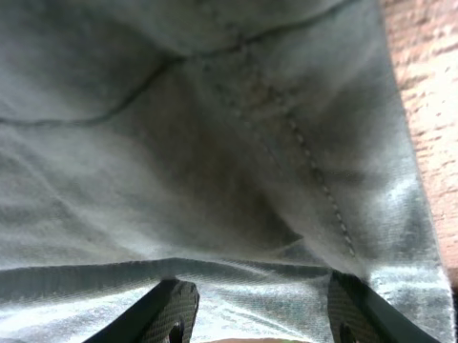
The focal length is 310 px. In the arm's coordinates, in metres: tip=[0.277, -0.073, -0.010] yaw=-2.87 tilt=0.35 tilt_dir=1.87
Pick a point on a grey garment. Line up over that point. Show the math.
Grey garment: at (185, 146)
Going straight down, the gripper lands at: (259, 279)
Offset right in the picture ~ -0.013 m
Offset up in the picture ~ 0.053 m
Picture right, in the arm's axes = (cos(yaw), sin(yaw)) = (cos(-2.87), sin(-2.87)) = (-0.963, -0.268)
Picture up, in the arm's axes = (-sin(yaw), cos(yaw)) = (0.268, -0.963)
Move = offset right * picture right + offset up * picture up = -0.013 * (-0.963, -0.268) + 0.053 * (0.268, -0.963) = (0.027, -0.048) m
Target = tip + move = (0.277, -0.073) + (0.027, -0.048) = (0.304, -0.121) m
Length of the move = sqrt(0.027**2 + (-0.048)**2) = 0.055 m
Lined up to begin with (within 0.02 m)? 0.055 >= 0.02, so no
